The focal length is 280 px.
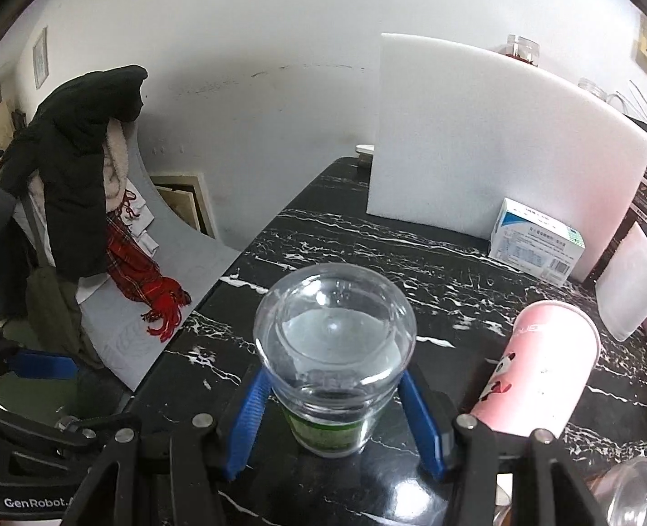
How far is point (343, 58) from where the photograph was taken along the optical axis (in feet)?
1.492

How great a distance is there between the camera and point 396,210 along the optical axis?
0.377 meters

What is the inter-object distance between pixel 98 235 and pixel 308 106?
1.882 feet

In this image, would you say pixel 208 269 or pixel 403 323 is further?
pixel 208 269

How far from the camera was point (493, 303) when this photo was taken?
266mm

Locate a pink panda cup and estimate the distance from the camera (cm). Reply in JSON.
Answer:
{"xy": [544, 364], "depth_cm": 13.0}

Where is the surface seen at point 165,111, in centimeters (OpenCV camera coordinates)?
(-49.4, -48.9, 68.0)

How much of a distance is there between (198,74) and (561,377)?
0.890 metres

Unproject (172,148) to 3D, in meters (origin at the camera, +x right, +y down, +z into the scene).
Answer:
(-0.494, -0.387, 0.766)

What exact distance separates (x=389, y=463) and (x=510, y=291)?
24.1cm

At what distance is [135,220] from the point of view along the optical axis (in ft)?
2.159

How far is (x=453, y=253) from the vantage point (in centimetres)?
32.8

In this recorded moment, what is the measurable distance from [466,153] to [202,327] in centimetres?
35.8

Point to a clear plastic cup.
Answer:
(335, 341)

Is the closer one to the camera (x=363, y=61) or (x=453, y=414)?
(x=453, y=414)

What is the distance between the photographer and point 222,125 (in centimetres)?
65.5

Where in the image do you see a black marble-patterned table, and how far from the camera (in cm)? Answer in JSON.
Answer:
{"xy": [448, 269], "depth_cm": 30.7}

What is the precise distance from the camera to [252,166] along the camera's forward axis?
70.8 centimetres

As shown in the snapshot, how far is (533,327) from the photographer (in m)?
0.161

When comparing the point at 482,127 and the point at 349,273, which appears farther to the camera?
the point at 482,127
